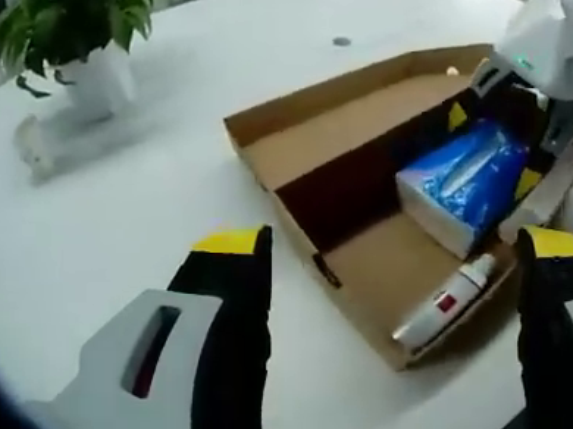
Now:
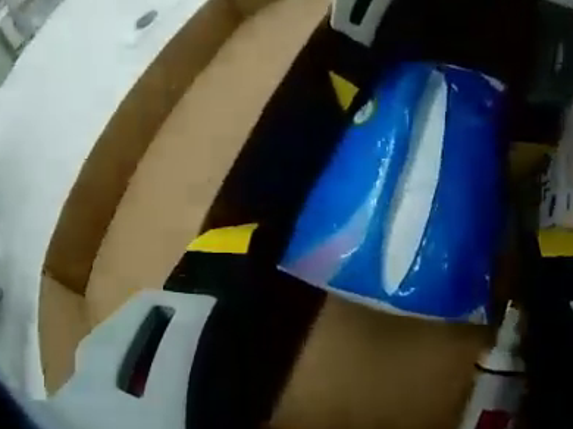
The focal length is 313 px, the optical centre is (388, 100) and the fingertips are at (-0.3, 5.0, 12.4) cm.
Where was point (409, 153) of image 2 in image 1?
[475, 160]
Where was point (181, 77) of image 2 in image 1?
[370, 85]
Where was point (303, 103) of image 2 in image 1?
[430, 123]
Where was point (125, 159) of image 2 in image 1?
[319, 104]
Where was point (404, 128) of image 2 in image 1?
[476, 147]
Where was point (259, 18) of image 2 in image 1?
[424, 78]
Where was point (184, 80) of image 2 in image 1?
[371, 87]
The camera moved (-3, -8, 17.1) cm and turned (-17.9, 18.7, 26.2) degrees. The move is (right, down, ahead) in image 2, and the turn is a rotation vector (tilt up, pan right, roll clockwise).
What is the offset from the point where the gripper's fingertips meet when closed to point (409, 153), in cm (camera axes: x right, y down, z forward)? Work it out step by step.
In image 1: (475, 160)
Lens distortion: small
With the camera's turn undone = (475, 160) rotated by (17.9, -18.7, -26.2) degrees = (368, 43)
Disparity in y = 43 − 153 = -110 px
Pixels from centre = 43 − 100 = -57 px
Depth = (focal length × move down − pixels from centre × move ahead) ÷ disparity = (313 × (-8) − (-57) × 17.1) ÷ (-110) = (-2504 − (-974.7)) ÷ (-110) = -1529.3 ÷ (-110) = 13.9 cm
Right of the camera = (x − centre x) × depth ÷ focal length = (409 − 388) × 13.9 ÷ 313 = 0.9 cm
Down from the camera = (y − centre y) × depth ÷ focal length = (153 − 100) × 13.9 ÷ 313 = 2.4 cm
Offset = (right, down, depth) − fingertips = (0.9, 2.4, 13.9) − (-0.3, 5.0, 12.4) = (1.2, -2.6, 1.5) cm
Between the fingers? no
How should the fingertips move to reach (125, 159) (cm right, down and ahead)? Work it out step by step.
In image 1: (319, 104)
Lens distortion: too large to triangulate
Estimated depth ≈ 16.0 cm
Right of the camera ≈ -18.6 cm
Down from the camera ≈ 4.2 cm
Offset = (right, down, depth) − fingertips = (-18.6, 4.2, 16.0) − (-0.3, 5.0, 12.4) = (-18.3, -0.8, 3.6) cm
Between the fingers? no
